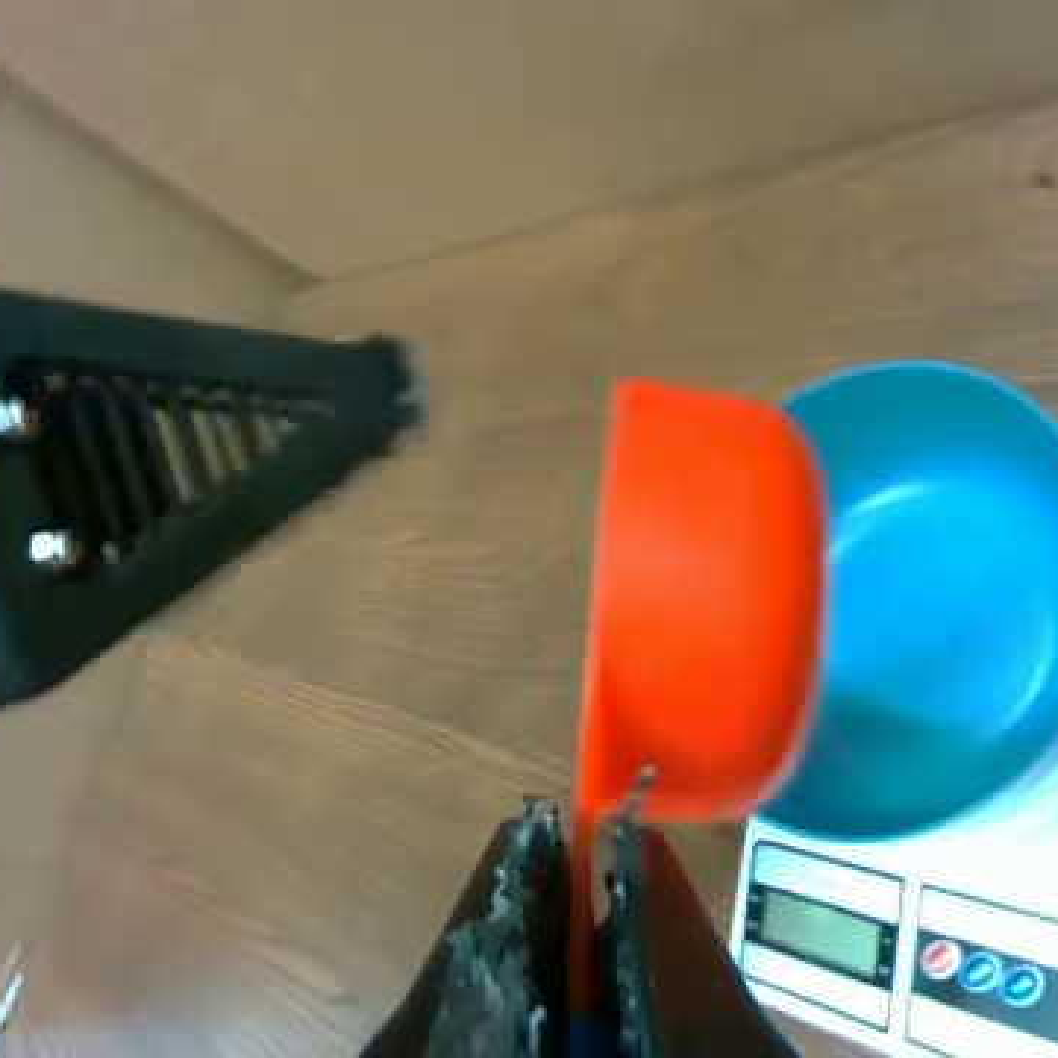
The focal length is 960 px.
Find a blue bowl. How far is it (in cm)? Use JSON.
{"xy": [965, 509], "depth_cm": 36.9}
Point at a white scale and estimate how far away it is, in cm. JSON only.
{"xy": [947, 941], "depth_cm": 33.9}
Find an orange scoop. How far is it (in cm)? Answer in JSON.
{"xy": [712, 512], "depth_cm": 10.8}
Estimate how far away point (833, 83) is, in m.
0.504
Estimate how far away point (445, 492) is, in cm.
67.9
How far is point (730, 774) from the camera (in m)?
0.105
